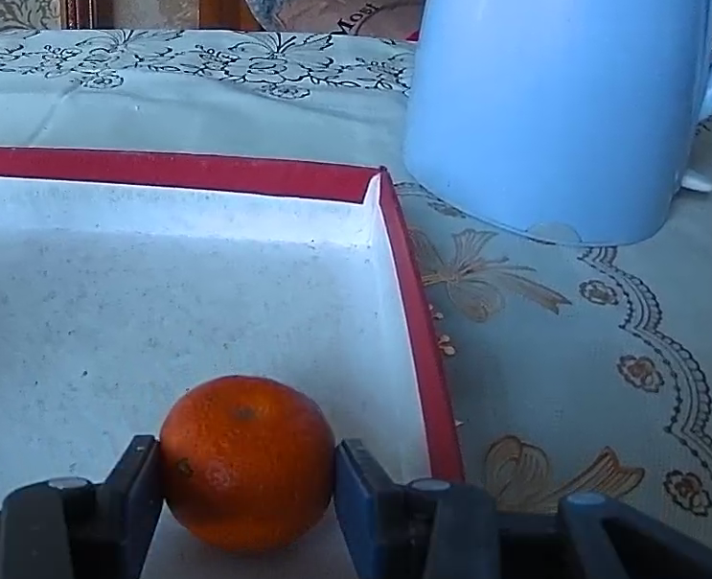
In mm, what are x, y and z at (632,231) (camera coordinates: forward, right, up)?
(329, 135, 27)

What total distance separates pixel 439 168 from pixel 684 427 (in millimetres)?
171

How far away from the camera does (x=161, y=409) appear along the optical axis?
200 mm

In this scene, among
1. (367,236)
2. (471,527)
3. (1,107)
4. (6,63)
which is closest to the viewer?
(471,527)

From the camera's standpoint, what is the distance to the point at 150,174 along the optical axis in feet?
0.87

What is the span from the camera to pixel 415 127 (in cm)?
35.0

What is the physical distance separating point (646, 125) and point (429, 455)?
0.21 meters

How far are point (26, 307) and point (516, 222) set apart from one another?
0.21 m

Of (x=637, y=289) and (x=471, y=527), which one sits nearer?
(x=471, y=527)

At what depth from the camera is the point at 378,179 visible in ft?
0.89

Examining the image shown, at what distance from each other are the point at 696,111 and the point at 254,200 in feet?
0.74

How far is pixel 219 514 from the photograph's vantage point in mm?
128

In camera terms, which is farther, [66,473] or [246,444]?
[66,473]

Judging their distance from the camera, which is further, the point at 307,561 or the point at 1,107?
the point at 1,107

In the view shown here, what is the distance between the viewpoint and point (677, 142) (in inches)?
12.69

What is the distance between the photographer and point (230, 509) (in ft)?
0.42

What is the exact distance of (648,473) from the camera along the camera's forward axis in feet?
0.67

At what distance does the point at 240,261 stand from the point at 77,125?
170 mm

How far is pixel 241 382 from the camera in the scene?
0.14m

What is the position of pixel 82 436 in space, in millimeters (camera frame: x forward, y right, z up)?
(187, -75, -42)

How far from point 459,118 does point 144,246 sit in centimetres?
15.4

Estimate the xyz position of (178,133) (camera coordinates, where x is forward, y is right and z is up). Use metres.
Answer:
(0.368, -0.094, 0.084)

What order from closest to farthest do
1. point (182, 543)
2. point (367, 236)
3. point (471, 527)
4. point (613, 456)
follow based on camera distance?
point (471, 527) < point (182, 543) < point (613, 456) < point (367, 236)
